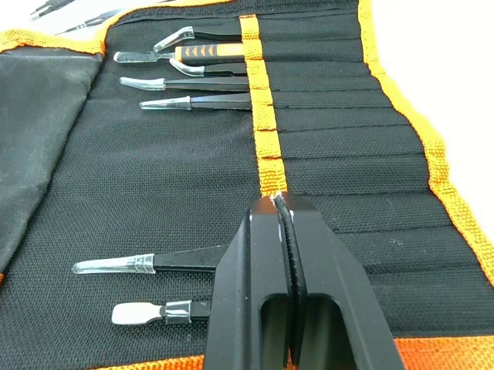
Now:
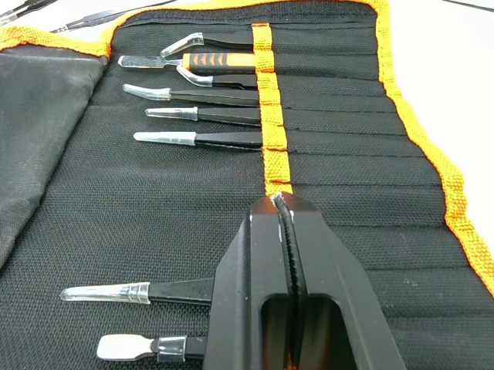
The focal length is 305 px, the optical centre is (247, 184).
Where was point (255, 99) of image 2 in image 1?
[245, 83]
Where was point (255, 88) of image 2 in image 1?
[244, 74]
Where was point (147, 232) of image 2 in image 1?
[150, 210]
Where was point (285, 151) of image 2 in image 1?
[275, 130]
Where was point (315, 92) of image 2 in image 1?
[302, 76]
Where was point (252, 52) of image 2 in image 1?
[240, 42]
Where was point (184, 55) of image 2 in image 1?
[176, 48]
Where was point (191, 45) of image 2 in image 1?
[182, 39]
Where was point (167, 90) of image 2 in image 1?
[162, 80]
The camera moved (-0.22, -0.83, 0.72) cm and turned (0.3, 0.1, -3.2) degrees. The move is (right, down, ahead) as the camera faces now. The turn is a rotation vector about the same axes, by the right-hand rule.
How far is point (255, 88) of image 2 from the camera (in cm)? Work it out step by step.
Match in image 1: (244, 74)
Lens distortion: small
Without the rotation = (244, 74) rotated by (-0.3, -0.1, 3.2) degrees = (250, 76)
Disparity in y = 76 - 88 = -12 px
Pixels from centre = 76 - 184 = -108 px
Depth = (focal length * move down - pixels from centre * move ahead) / disparity = (305 * (-0.83) - (-108) * 0.72) / (-12) = (-253.15 - (-77.76)) / (-12) = -175.39 / (-12) = 14.6 cm
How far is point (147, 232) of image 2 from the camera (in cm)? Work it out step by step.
Match in image 1: (150, 210)
Lens distortion: small
Without the rotation = (150, 210) rotated by (-0.3, -0.1, 3.2) degrees = (148, 206)
Disparity in y = 206 - 232 = -26 px
Pixels from centre = 206 - 184 = 22 px
Depth = (focal length * move down - pixels from centre * move ahead) / disparity = (305 * (-0.83) - 22 * 0.72) / (-26) = (-253.15 - 15.84) / (-26) = -268.99 / (-26) = 10.3 cm
